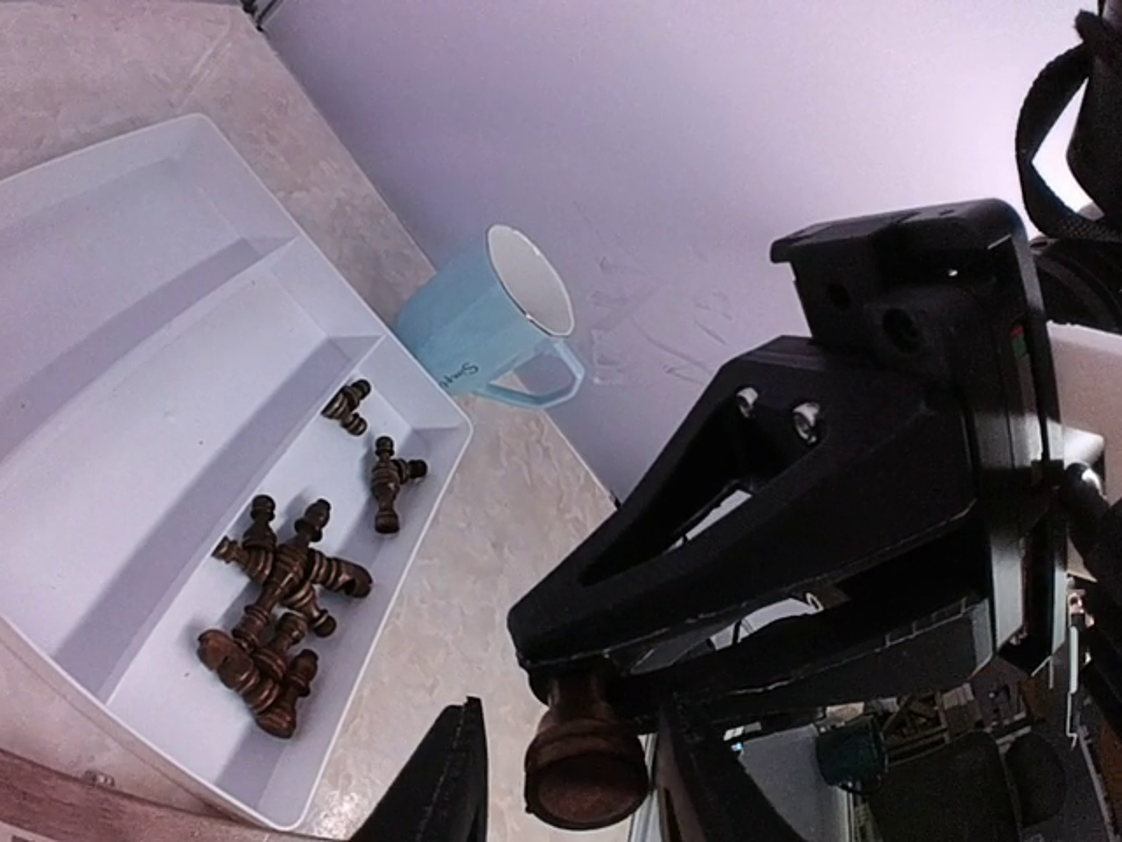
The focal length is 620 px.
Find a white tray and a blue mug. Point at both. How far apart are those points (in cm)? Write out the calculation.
White tray: pixel (181, 332), depth ≈ 26.9 cm
Blue mug: pixel (493, 311), depth ≈ 34.6 cm
Difference across the image ≈ 15.4 cm
Depth difference = 34.6 - 26.9 = 7.7 cm
Straight-line distance = sqrt(difference across the image^2 + depth difference^2) = sqrt(15.4^2 + 7.7^2) = 17.2 cm
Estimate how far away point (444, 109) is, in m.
0.515
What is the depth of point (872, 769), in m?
0.672
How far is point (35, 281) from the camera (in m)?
0.205
